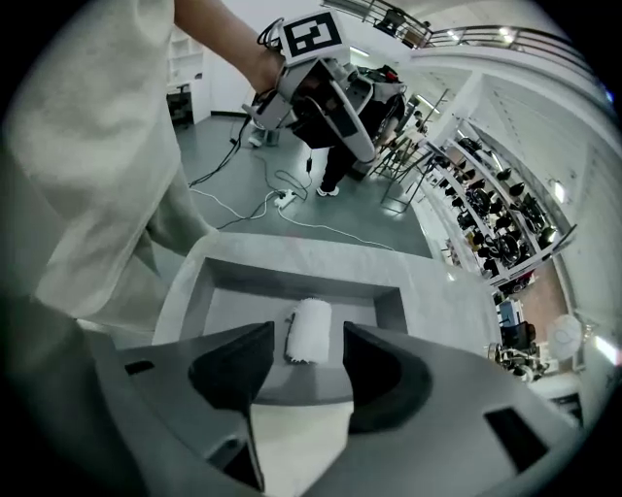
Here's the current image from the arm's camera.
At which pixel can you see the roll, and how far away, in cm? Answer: [309, 330], 13.5 centimeters
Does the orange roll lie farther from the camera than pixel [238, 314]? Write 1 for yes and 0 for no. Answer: orange roll not visible
